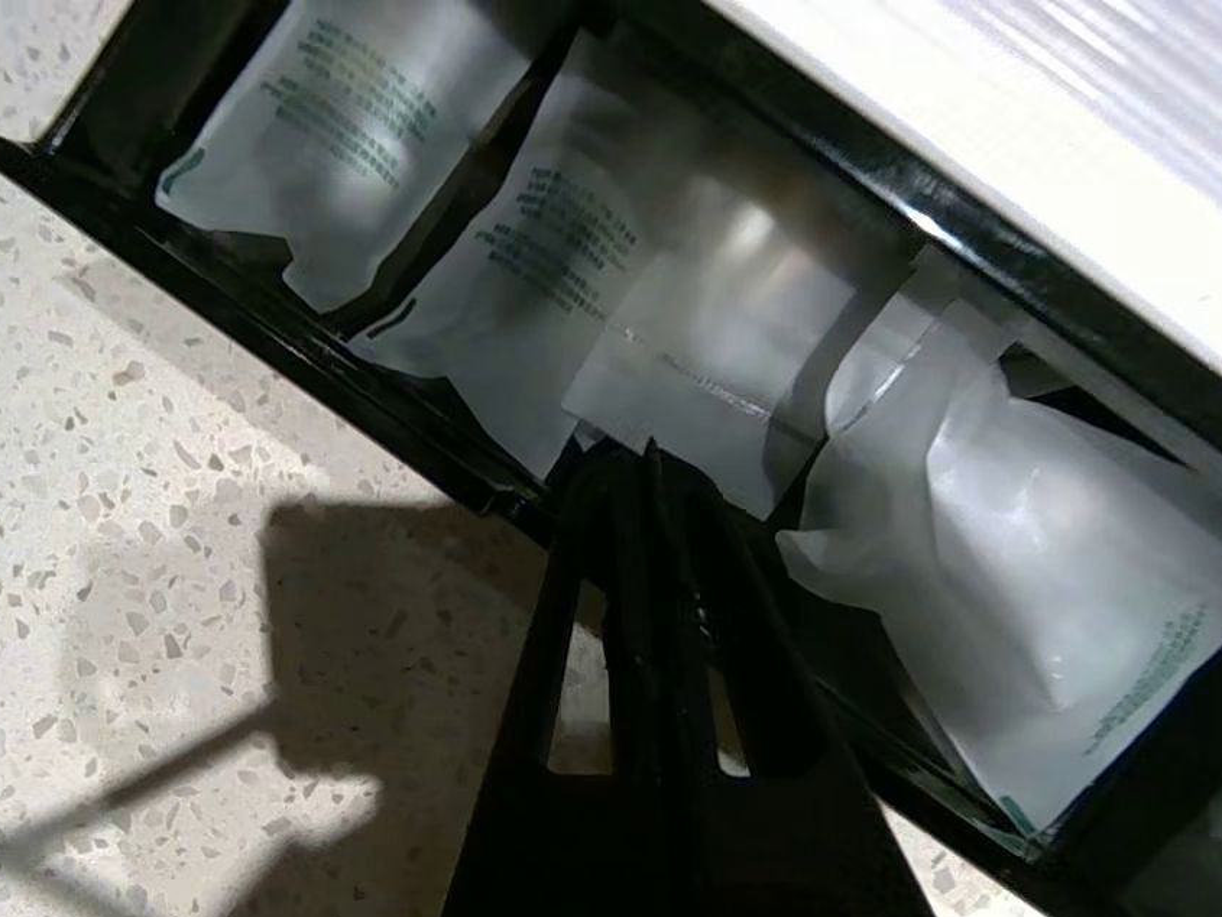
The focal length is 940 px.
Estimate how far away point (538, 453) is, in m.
0.162
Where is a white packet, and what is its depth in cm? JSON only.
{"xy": [1059, 569], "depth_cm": 14.4}
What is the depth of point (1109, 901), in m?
0.149
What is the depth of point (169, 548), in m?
0.186
